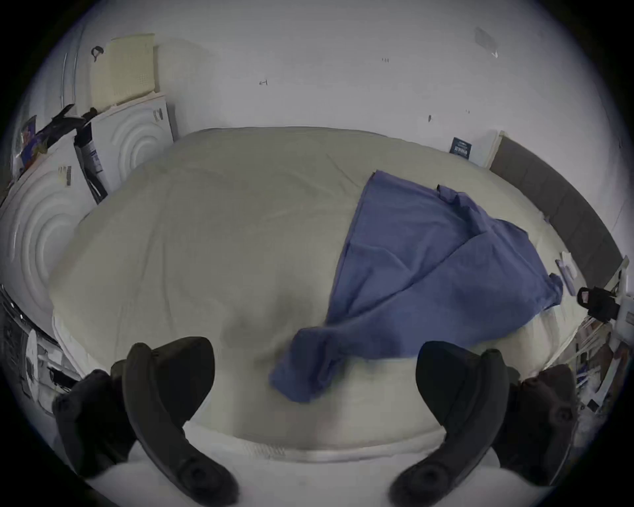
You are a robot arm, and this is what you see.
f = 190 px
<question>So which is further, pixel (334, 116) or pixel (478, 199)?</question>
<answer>pixel (334, 116)</answer>
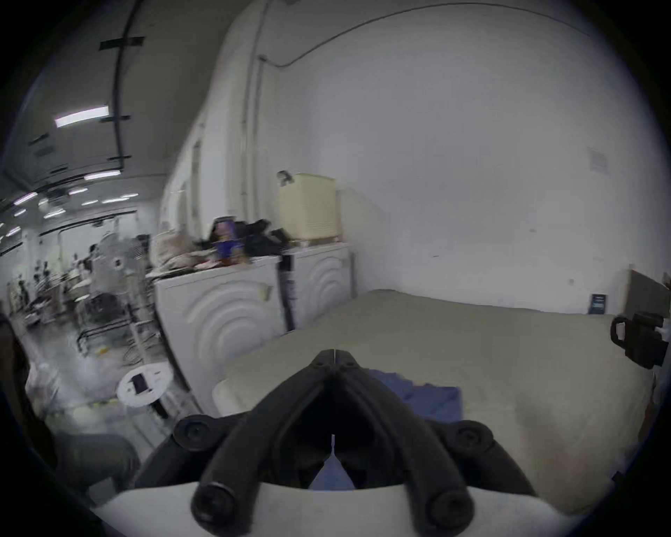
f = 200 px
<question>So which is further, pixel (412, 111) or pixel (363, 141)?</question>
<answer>pixel (363, 141)</answer>
